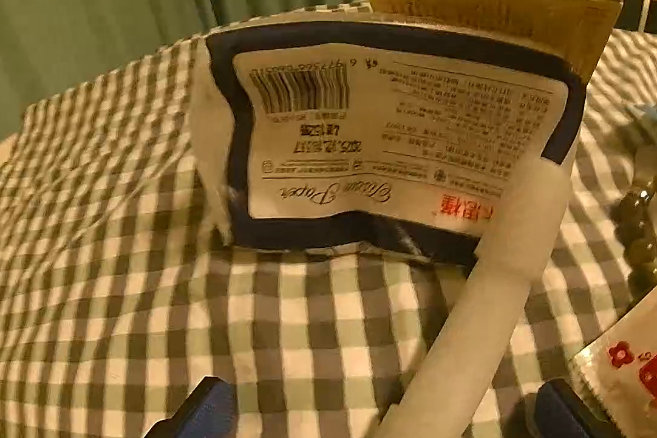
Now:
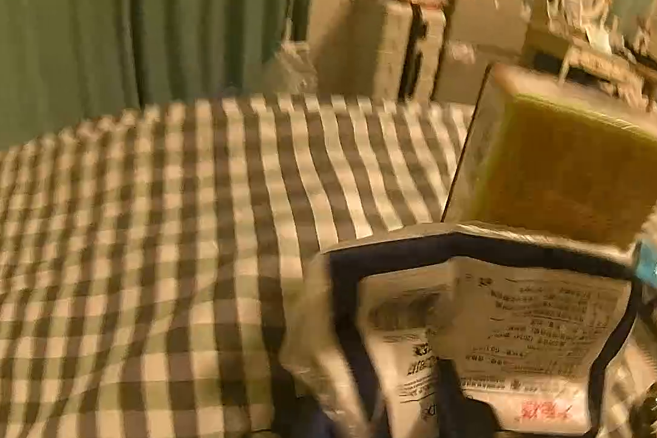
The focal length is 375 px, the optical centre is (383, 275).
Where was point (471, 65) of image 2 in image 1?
hidden
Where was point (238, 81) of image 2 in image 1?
hidden
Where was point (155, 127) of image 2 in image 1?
[192, 43]
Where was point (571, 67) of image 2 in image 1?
[653, 1]
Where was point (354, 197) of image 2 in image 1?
hidden
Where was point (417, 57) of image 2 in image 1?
out of view
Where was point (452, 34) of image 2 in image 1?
out of view
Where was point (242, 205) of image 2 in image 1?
hidden
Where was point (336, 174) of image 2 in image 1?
hidden
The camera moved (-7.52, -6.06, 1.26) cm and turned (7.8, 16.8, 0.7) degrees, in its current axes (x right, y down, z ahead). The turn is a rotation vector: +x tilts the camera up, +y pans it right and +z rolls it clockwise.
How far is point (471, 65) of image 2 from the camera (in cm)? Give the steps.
Same point in image 1: hidden, so can't triangulate
Depth ≈ 138.0 cm
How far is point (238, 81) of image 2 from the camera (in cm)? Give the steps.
Same point in image 1: hidden, so can't triangulate
Depth ≈ 153.5 cm
